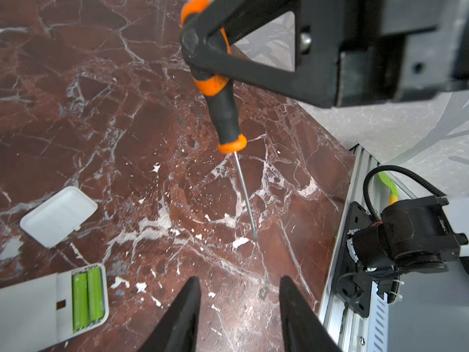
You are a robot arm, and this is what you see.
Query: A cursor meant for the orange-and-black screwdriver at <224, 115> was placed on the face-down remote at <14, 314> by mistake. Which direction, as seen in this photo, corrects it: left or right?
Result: right
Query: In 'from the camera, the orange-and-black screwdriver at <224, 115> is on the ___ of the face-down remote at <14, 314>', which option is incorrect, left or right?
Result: left
